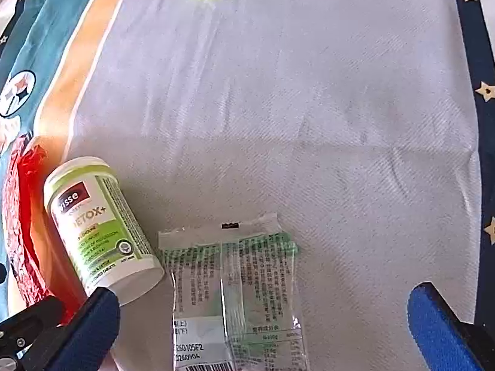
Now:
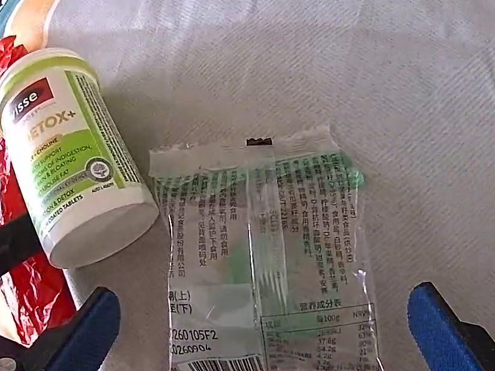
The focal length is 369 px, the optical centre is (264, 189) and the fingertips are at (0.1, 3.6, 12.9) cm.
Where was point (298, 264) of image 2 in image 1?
[252, 304]
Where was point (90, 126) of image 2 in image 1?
[116, 217]
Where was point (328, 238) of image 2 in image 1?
[271, 288]
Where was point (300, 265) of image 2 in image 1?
[253, 305]
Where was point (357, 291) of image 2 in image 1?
[289, 321]
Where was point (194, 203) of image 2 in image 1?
[188, 267]
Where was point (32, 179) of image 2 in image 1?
[79, 253]
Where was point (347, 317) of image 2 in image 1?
[283, 336]
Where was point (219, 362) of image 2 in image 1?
[205, 366]
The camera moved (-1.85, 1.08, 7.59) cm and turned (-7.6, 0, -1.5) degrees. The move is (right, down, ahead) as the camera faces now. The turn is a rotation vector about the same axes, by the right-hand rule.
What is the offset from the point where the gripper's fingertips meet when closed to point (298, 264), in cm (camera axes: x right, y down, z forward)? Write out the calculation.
In image 1: (252, 304)
Lens distortion: small
Without the rotation = (252, 304) rotated by (7.6, 0, 1.5) degrees = (250, 252)
Shift in x = 250 - 298 = -48 px
Pixels from centre = 250 - 264 = -14 px
Depth = (focal length * move right - pixels from centre * move ahead) / shift = (369 * (-1.85) - (-14) * 7.59) / (-48) = (-682.65 - (-106.26)) / (-48) = -576.39 / (-48) = 12.0 cm
Right of the camera = (x - centre x) * depth / focal length = (298 - 264) * 12.0 / 369 = 1.1 cm
Down from the camera = (y - centre y) * depth / focal length = (264 - 189) * 12.0 / 369 = 2.4 cm
From the fingertips = (right, down, depth) - fingertips = (1.1, 2.4, 12.0) - (0.1, 3.6, 12.9) = (1.0, -1.2, -0.9) cm
Would closing now pinch that exact spot? maybe
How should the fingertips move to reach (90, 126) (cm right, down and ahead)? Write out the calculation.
In image 1: (116, 217)
Lens distortion: too large to triangulate
Depth by eye: about 12.6 cm
Right of the camera: about -6.5 cm
Down from the camera: about -2.3 cm
From the fingertips = (right, down, depth) - fingertips = (-6.5, -2.3, 12.6) - (0.1, 3.6, 12.9) = (-6.6, -5.9, -0.3) cm
Would closing now pinch that exact spot? no
